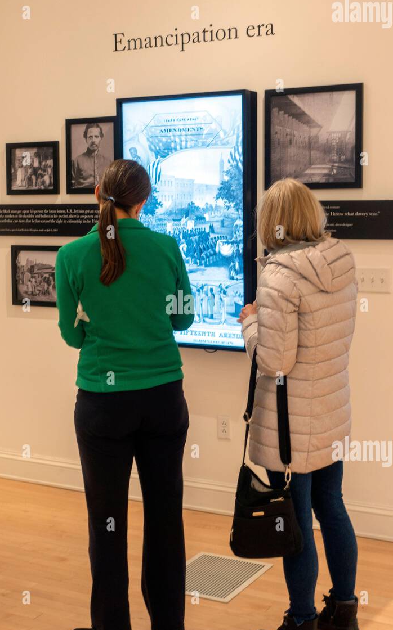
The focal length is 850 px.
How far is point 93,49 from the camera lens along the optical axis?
4587 mm

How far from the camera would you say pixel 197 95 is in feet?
13.8

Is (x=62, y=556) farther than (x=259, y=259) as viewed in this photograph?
Yes

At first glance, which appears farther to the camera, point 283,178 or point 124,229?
point 283,178

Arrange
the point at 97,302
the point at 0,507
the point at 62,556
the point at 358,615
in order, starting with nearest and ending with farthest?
1. the point at 97,302
2. the point at 358,615
3. the point at 62,556
4. the point at 0,507

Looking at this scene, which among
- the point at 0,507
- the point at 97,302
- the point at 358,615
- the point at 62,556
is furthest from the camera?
the point at 0,507

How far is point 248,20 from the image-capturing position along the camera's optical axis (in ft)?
13.5

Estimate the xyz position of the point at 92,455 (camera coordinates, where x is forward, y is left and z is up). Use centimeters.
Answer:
(274, 34, -45)

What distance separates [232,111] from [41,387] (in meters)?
1.95

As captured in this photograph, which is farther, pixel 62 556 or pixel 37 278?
pixel 37 278

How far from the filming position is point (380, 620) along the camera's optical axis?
126 inches

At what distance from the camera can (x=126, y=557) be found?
284 centimetres

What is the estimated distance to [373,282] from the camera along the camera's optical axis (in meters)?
3.92

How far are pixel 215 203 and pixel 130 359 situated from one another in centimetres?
170

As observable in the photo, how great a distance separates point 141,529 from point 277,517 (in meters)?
1.64

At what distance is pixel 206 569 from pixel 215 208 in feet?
5.61

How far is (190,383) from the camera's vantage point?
446cm

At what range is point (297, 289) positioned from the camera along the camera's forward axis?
263 cm

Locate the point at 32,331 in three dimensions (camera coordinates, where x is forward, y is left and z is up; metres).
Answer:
(4.96, 0.95, -0.09)

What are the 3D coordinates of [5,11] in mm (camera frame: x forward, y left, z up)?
(4874, 1083, 1720)

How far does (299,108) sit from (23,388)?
90.4 inches

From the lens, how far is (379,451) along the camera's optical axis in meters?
3.99

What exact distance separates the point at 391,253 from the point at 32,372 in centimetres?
224
